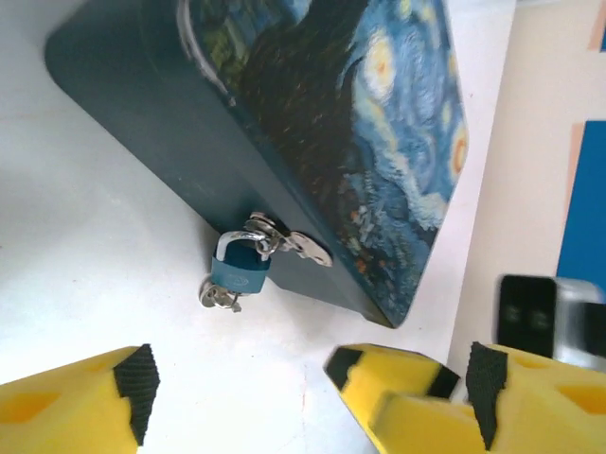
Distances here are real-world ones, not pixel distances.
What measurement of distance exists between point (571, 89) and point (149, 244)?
2.346 ft

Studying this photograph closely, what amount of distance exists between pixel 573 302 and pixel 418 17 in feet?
0.457

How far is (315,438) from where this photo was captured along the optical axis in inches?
11.48

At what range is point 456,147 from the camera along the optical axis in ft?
0.695

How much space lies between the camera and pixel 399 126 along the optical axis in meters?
0.147

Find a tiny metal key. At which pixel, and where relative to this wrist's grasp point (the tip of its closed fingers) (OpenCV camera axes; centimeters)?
(220,298), offset (-4.2, 0.0, 8.6)

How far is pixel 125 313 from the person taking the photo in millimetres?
147

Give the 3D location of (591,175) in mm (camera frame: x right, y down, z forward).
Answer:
(451, -80, 577)

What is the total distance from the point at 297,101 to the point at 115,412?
0.083m

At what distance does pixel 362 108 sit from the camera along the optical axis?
0.122 m

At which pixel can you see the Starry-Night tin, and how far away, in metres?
(322, 124), 0.106 metres

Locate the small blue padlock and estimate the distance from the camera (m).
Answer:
(241, 270), 0.156 m

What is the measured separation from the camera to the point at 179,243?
162mm

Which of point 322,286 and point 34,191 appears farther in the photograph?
point 322,286

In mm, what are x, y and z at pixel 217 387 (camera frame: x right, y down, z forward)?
(-45, 85, 195)

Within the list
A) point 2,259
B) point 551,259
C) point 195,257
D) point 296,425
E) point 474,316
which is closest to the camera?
point 2,259

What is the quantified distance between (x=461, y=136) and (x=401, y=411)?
0.161 m

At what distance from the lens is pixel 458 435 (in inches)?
4.29

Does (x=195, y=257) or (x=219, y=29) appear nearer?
(x=219, y=29)

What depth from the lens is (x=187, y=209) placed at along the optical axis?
0.163 metres
